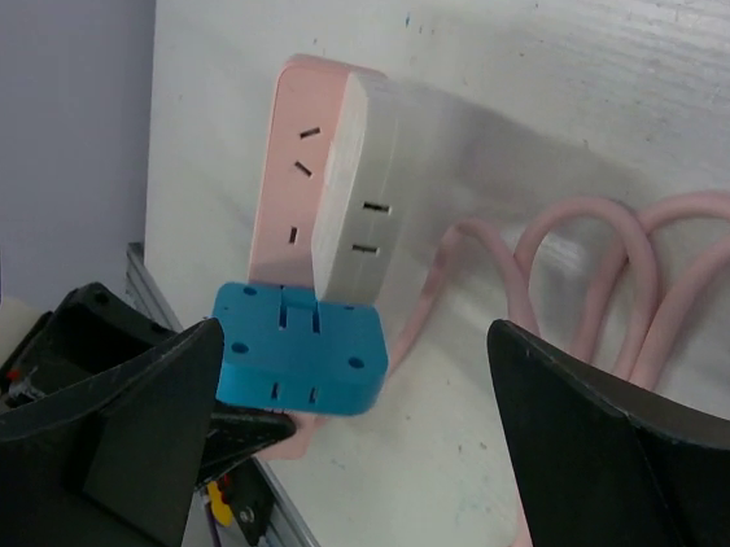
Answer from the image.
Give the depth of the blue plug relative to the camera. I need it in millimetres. About 175 mm.
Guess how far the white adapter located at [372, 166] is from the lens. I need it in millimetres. 147 mm from the camera.
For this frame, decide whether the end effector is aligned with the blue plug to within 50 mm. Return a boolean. true
